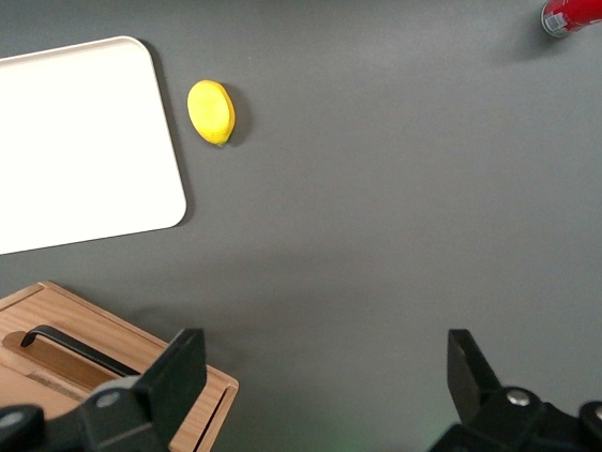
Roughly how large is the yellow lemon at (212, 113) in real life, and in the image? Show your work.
Physical size ≈ 8.3 cm
Edges: (197, 82), (226, 141)
Size in the image = sqrt((226 - 197)^2 + (141 - 82)^2) = 66 px
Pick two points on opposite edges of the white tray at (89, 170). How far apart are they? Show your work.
Physical size ≈ 27.1 cm
Edges: (64, 47), (94, 238)
Size in the image = sqrt((94 - 64)^2 + (238 - 47)^2) = 193 px
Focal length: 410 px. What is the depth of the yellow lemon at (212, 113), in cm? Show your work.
Distance = focal length * physical size / size in the image = 410 * 8.3 / 66 = 51.6 cm
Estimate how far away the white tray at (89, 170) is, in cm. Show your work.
Distance = focal length * physical size / size in the image = 410 * 27.1 / 193 = 57.6 cm
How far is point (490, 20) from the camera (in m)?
0.546
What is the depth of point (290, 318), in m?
0.630
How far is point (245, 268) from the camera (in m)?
0.617
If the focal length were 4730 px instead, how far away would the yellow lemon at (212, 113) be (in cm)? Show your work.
Distance = focal length * physical size / size in the image = 4730 * 8.3 / 66 = 594.8 cm
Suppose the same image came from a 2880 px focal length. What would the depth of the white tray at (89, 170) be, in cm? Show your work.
Distance = focal length * physical size / size in the image = 2880 * 27.1 / 193 = 404.4 cm
